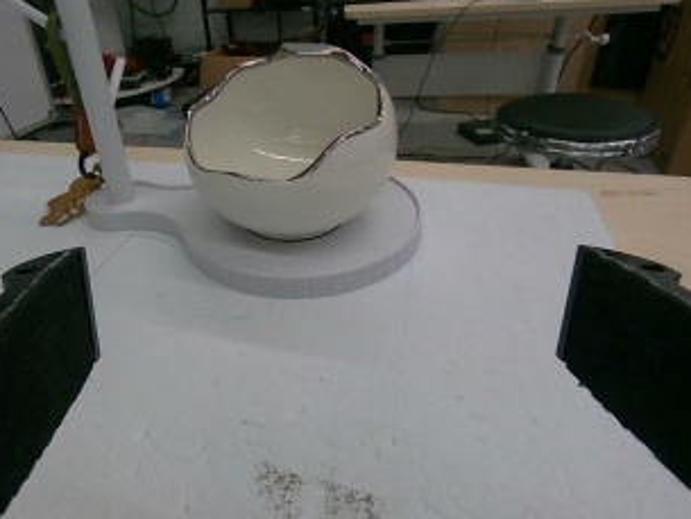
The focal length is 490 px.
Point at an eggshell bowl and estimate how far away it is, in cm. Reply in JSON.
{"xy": [293, 128], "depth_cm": 33.9}
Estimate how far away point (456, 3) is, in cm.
129.2
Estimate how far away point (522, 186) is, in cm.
38.8
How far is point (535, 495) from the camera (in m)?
0.181
